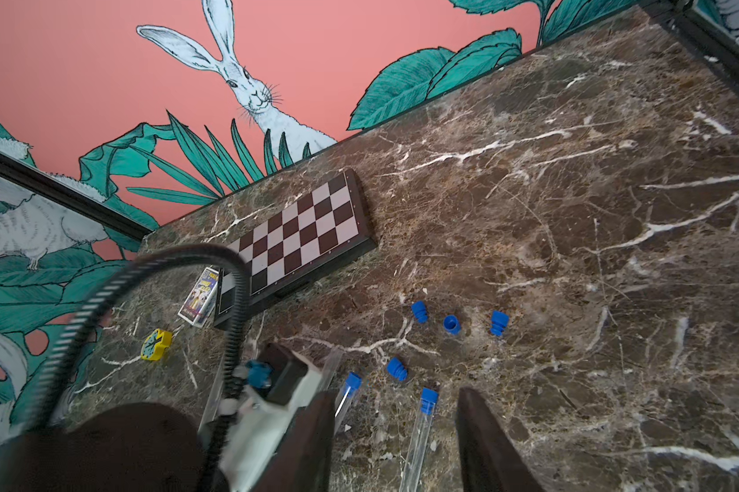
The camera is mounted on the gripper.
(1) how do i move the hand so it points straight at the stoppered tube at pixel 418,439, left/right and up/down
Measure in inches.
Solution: 1.0 to the right; 8.3 down
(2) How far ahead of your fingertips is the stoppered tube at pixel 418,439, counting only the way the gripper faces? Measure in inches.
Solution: 4.5
